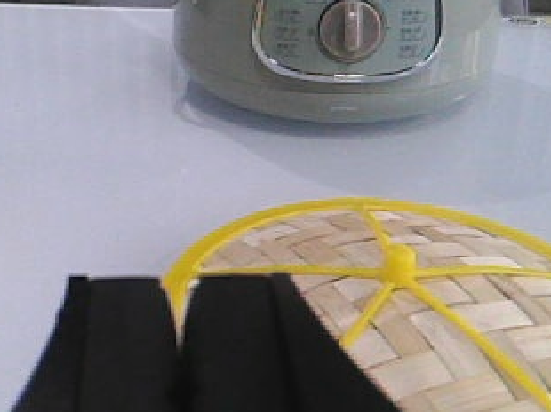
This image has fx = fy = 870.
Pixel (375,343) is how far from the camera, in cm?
Close to 36.6cm.
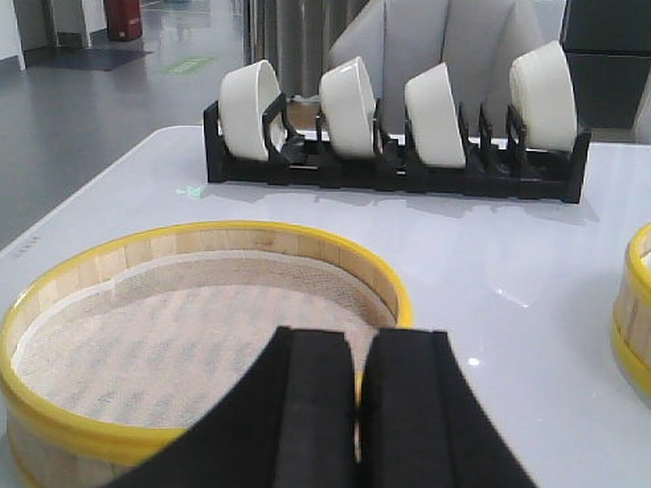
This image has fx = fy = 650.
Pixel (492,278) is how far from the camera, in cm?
Close to 52.7cm.
